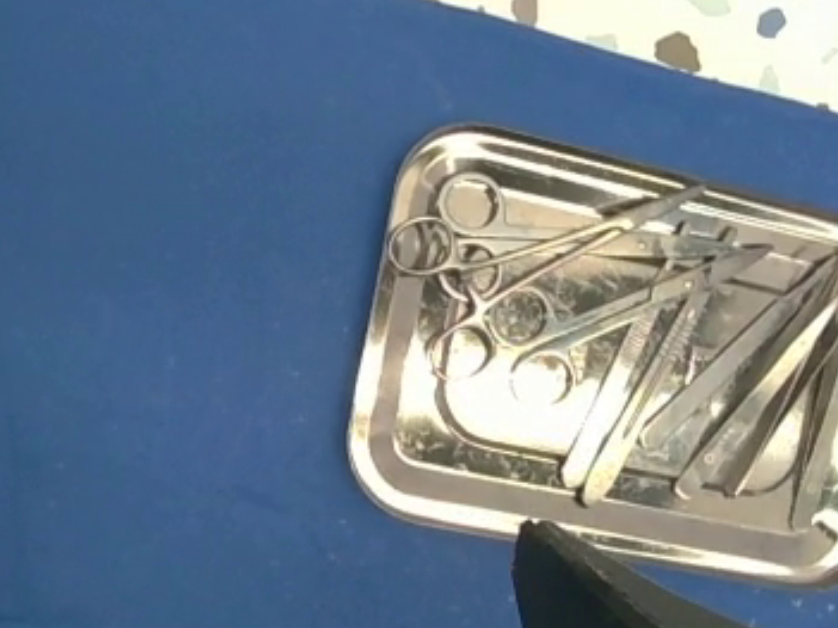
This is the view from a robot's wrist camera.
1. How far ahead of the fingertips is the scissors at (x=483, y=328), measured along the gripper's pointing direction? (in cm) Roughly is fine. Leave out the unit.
19
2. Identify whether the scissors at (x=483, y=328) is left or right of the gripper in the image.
right
